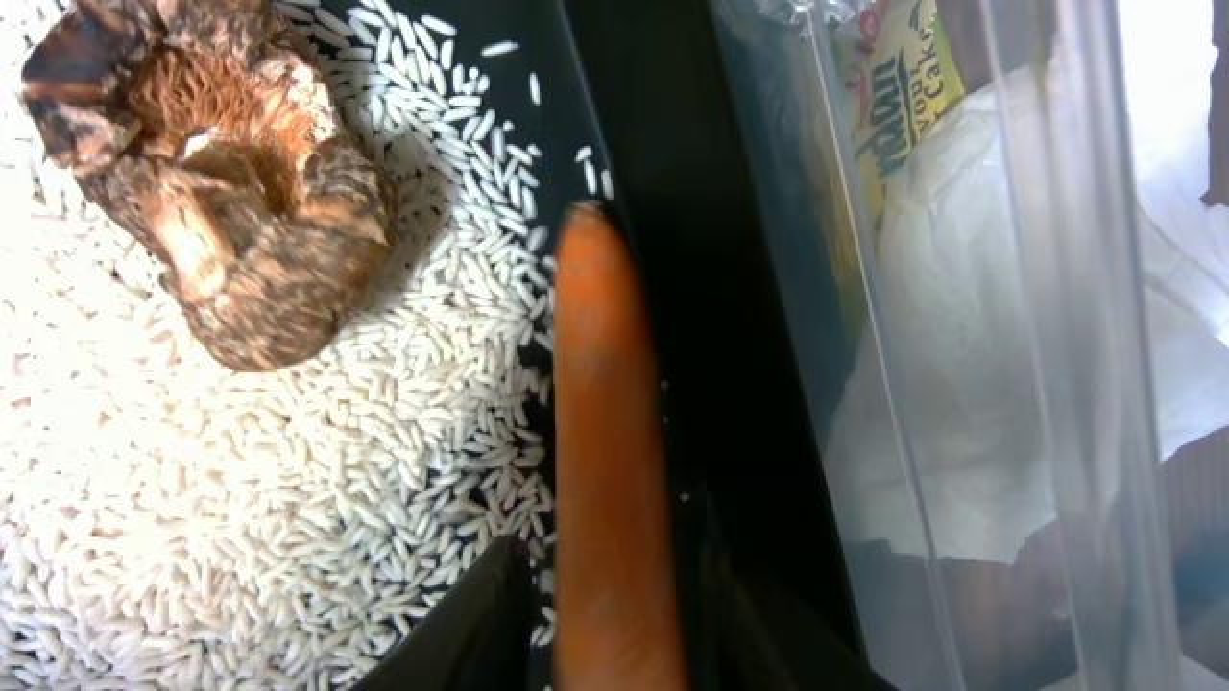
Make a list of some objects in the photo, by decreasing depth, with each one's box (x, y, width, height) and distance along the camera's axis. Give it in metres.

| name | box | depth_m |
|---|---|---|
| clear plastic container | [712, 0, 517, 691] | 0.142 |
| yellow food packet | [831, 0, 133, 228] | 0.135 |
| dried brown mushroom | [23, 0, 371, 370] | 0.099 |

